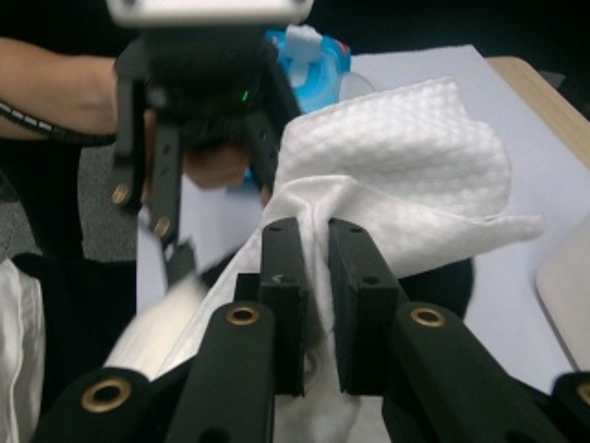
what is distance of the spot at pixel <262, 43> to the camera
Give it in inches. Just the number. 6.5
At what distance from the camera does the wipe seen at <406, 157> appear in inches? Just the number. 4.3
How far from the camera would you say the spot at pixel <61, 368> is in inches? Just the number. 14.1
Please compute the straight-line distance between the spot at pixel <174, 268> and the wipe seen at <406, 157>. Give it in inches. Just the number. 3.9
